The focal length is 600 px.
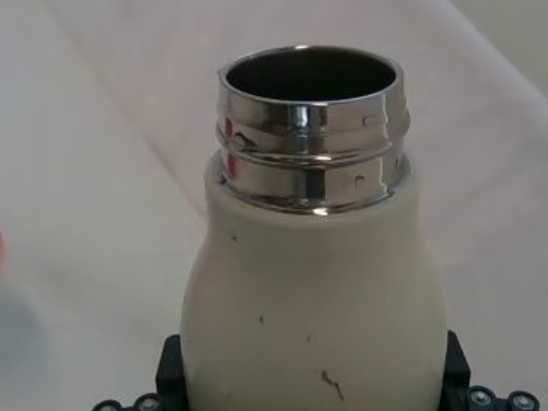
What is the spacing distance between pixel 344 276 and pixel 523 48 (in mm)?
487

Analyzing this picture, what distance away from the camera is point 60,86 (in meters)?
0.554

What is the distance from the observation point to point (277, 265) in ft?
0.406

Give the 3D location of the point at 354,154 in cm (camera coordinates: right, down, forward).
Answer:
(1.6, -1.0, 11.6)

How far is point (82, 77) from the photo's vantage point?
594 mm

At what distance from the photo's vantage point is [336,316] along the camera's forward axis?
12.6 cm

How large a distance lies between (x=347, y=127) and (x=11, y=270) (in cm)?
30.8

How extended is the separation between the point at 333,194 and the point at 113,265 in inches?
13.57

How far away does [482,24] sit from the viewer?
543 mm

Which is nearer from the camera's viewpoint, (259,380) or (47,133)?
(259,380)

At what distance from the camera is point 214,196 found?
128mm

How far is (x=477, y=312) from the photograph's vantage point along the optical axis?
0.473 meters

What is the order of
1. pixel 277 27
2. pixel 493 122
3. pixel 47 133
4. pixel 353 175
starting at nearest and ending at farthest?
1. pixel 353 175
2. pixel 493 122
3. pixel 47 133
4. pixel 277 27

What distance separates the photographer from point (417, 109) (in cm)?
47.7

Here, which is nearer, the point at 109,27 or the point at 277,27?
the point at 277,27

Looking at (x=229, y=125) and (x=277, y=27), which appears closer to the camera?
(x=229, y=125)

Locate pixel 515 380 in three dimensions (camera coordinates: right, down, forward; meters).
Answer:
(0.188, 0.135, 0.465)

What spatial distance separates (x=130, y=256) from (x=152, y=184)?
115 mm

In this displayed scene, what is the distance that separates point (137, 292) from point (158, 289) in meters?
0.023

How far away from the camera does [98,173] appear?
1.650ft

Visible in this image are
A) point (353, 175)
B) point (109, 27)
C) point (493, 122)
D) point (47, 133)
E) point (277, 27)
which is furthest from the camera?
point (109, 27)

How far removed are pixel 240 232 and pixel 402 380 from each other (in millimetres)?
51

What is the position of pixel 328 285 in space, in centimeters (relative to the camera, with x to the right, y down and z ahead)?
(1.1, 1.6, 12.4)
